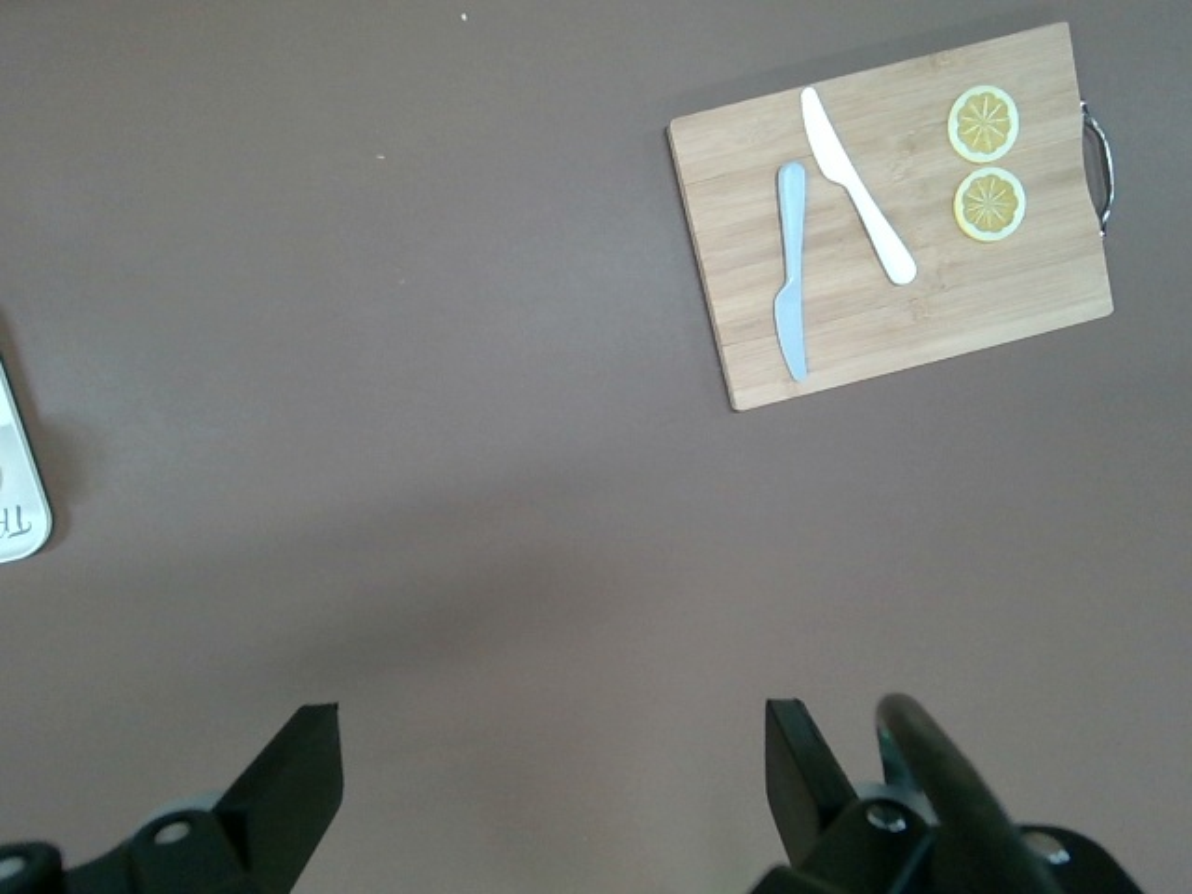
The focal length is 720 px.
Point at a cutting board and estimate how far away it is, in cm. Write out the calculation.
Location: (978, 297)
Opposite edges: (701, 266), (1082, 171)
Size in pixels = √((1082 − 701)² + (266 − 171)²) = 393 px
True size ≈ 32.6 cm
Depth = focal length × true size ÷ size in pixels = 720 × 32.6 ÷ 393 = 59.7 cm
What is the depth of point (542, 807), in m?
0.65
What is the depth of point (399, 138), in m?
0.57
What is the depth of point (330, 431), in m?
0.60
